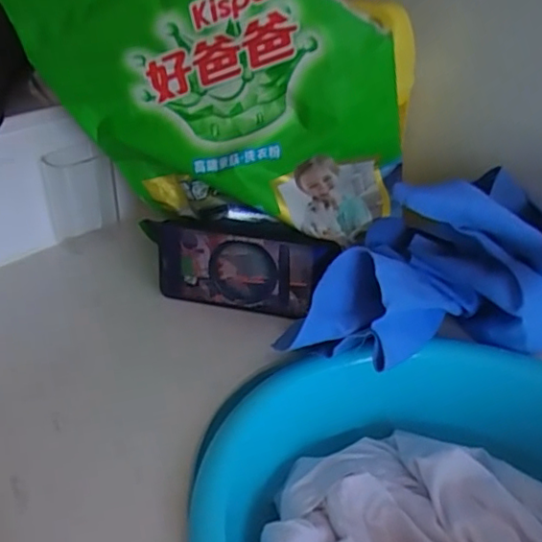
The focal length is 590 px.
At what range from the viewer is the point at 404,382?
502 millimetres

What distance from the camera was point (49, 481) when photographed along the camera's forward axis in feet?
1.282

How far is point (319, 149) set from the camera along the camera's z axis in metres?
0.499

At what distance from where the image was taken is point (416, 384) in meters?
0.502

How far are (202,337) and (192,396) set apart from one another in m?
0.075

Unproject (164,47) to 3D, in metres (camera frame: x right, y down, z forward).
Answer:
(-0.085, -0.179, 0.464)

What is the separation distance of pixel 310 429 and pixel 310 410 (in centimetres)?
1.6

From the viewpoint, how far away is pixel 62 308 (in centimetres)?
55.9

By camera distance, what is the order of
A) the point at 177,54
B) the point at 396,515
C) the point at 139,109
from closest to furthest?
the point at 396,515
the point at 177,54
the point at 139,109

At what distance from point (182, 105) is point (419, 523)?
37.6 centimetres

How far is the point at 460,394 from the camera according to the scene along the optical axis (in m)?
0.499

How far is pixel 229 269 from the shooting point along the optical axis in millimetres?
533

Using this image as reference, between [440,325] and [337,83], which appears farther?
[440,325]

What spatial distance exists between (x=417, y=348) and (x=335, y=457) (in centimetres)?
10.9

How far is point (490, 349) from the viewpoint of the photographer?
489mm

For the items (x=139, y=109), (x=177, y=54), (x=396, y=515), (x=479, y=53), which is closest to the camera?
(x=396, y=515)

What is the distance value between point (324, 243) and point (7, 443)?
11.69 inches

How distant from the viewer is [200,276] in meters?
0.542

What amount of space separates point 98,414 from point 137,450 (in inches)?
2.12

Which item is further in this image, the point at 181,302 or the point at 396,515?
the point at 181,302

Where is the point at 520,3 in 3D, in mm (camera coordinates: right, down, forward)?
(229, -247, 556)

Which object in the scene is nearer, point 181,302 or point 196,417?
point 196,417

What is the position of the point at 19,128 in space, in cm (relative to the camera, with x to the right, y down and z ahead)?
(-24.5, -13.9, 55.7)
